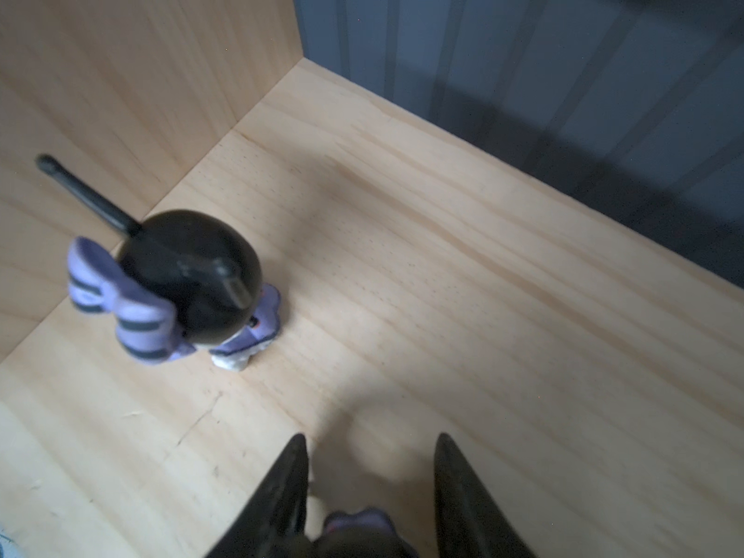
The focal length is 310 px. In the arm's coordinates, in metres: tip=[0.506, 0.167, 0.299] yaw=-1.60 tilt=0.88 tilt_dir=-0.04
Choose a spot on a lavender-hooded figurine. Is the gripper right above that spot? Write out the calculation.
Lavender-hooded figurine: pixel (182, 289)
Spot straight below the gripper: (368, 447)
Gap right in the picture: about -0.042 m
Gap up in the picture: about 0.033 m
Picture right, in the arm's axes = (cos(yaw), sin(yaw)) = (cos(-1.60), sin(-1.60)) = (-0.029, -1.000)
Picture up, in the arm's axes = (-sin(yaw), cos(yaw)) = (1.000, -0.029)
Move = gap right * picture right + gap up * picture up = -0.042 * (-0.029, -1.000) + 0.033 * (1.000, -0.029) = (0.034, 0.041) m
New position = tip + move = (0.506, 0.167) + (0.034, 0.041) = (0.540, 0.208) m
Distance to move = sqrt(0.034^2 + 0.041^2) = 0.053 m
Lined up (within 0.02 m)? 0.053 >= 0.02, so no
